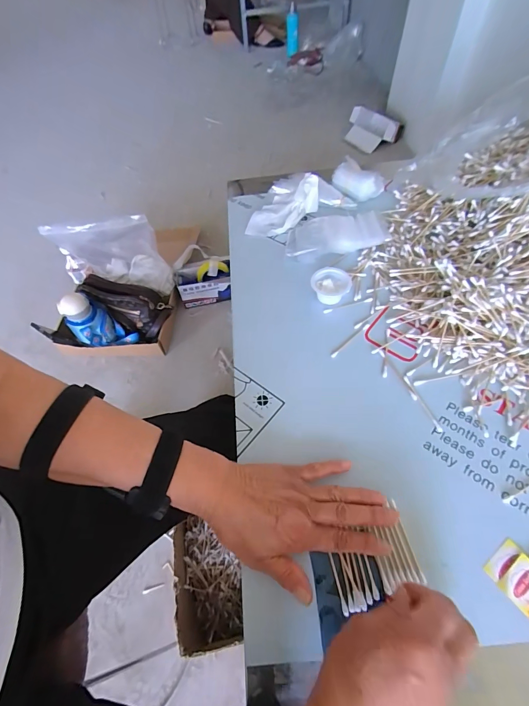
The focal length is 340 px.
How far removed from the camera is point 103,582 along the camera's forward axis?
1.129 ft

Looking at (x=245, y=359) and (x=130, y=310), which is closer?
(x=245, y=359)

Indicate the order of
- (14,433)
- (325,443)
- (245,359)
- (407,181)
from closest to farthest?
(14,433) < (325,443) < (245,359) < (407,181)

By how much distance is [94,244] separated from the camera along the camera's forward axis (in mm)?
911

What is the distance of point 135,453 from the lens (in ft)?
0.92

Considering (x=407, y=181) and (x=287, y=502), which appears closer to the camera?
(x=287, y=502)

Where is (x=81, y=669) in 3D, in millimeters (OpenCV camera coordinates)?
(-172, 298, 318)

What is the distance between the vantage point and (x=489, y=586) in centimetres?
29.1

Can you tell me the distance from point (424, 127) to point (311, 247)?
1.34 metres

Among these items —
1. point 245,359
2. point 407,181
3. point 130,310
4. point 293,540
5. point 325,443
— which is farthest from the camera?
point 130,310

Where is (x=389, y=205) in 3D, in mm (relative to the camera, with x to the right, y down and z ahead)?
(217, -255, 584)

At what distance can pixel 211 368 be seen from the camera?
994 millimetres

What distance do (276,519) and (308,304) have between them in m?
0.29

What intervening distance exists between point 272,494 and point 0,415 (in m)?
0.23

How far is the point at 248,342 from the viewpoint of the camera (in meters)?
0.48

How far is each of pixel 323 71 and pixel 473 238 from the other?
2.12 meters

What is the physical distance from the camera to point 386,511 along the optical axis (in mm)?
307

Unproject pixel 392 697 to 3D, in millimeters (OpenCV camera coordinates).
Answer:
(78, 208, 204)

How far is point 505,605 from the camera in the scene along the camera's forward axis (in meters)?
0.28

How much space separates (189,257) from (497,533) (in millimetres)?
1087

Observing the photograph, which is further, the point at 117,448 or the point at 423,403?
the point at 423,403

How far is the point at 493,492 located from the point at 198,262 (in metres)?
1.02

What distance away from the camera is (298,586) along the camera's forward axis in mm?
284
